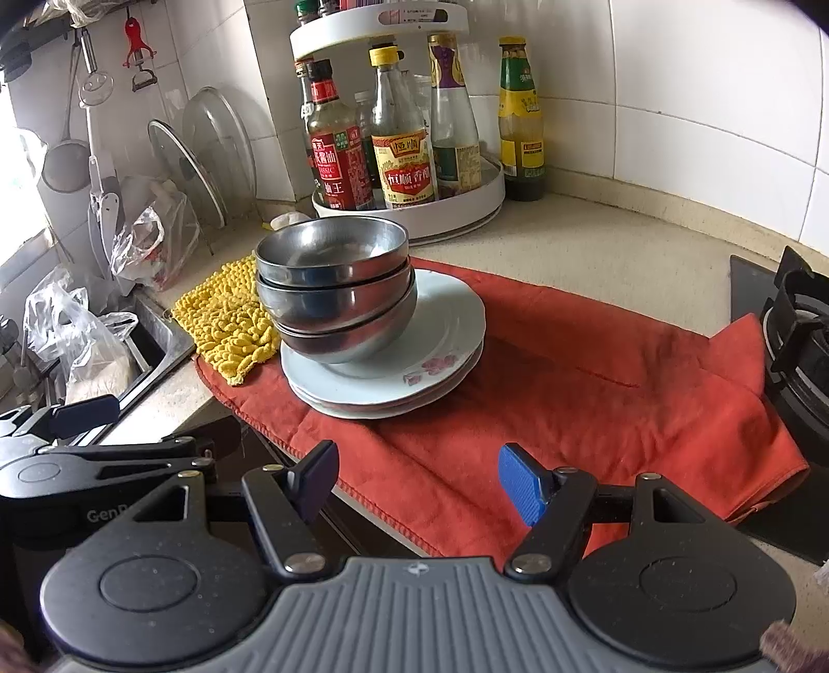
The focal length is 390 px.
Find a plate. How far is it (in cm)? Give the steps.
Pixel: (447, 325)
Edges: (304, 392), (479, 298)
Size in the image = sqrt((479 - 304)^2 + (392 - 298)^2) = 199 px
True size: about 16.3 cm
Depth = focal length * true size / size in the image = 390 * 16.3 / 199 = 31.9 cm
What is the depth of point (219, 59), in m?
0.457
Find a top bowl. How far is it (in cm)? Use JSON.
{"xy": [349, 248], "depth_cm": 28.6}
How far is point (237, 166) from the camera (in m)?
0.539
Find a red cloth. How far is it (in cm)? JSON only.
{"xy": [614, 393], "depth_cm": 26.7}
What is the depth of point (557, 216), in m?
0.498
